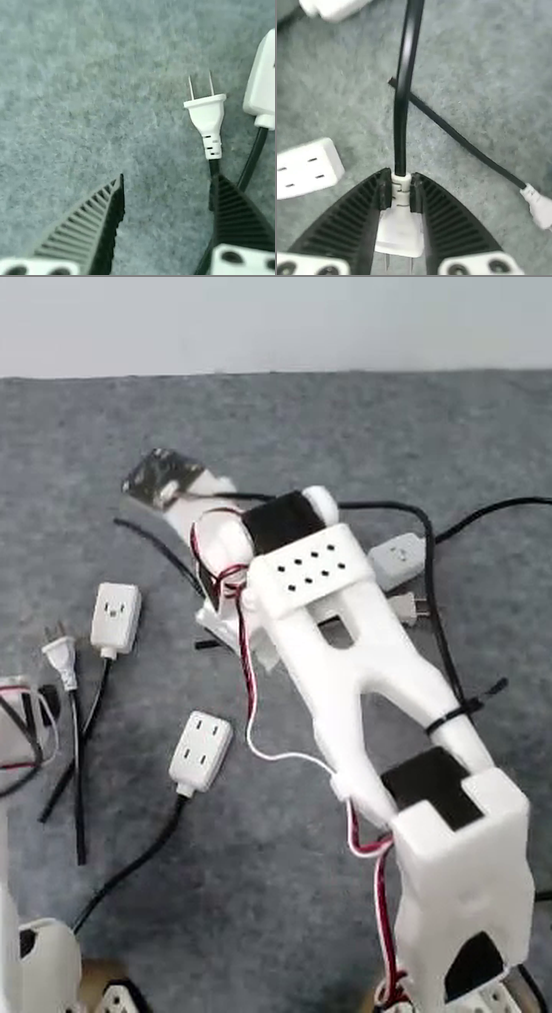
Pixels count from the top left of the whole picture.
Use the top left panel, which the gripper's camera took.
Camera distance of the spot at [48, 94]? Approximately 15.8 centimetres.
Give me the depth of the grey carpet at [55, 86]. Approximately 15.9 centimetres.
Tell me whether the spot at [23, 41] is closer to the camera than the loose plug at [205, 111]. No.
